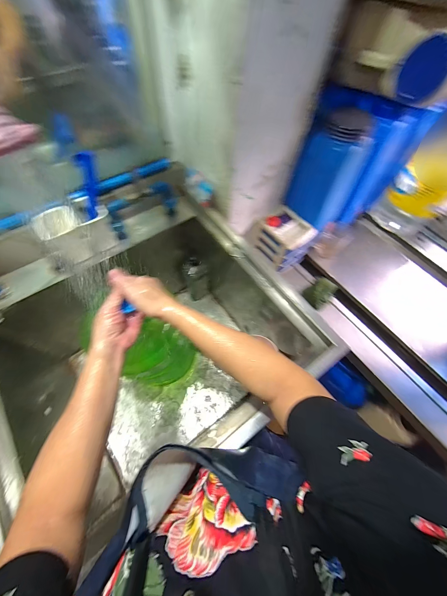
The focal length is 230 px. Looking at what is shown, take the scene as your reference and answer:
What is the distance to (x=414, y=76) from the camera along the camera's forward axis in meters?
0.548

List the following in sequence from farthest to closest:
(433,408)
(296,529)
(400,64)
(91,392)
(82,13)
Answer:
(82,13) → (433,408) → (400,64) → (91,392) → (296,529)

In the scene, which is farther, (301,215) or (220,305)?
(220,305)

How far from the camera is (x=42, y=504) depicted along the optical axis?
0.266 metres

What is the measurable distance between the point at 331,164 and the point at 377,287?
0.676 meters

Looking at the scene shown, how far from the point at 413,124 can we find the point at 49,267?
1115mm

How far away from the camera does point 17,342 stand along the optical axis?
67.3 centimetres

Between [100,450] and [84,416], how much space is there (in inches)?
2.11

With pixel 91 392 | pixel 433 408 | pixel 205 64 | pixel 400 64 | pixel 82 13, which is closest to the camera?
pixel 91 392

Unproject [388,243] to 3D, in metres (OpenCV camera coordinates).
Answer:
(0.720, -0.239, 1.007)

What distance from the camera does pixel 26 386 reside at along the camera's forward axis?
74.6cm

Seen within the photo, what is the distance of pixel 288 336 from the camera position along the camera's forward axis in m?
0.814

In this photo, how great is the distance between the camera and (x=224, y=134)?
521mm

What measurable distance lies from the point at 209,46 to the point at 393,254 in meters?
1.004

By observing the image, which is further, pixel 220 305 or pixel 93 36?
pixel 93 36

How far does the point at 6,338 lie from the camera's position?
0.638m

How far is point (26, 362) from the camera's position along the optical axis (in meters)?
0.722

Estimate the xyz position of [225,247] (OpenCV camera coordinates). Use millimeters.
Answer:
(6, -145, 665)

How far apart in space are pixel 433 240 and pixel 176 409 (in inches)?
51.52

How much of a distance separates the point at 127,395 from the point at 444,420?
1.013m

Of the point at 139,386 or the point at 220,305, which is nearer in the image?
the point at 139,386

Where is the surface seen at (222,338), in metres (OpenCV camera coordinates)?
(-0.002, 0.062, 0.358)

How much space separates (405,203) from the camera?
3.050 feet
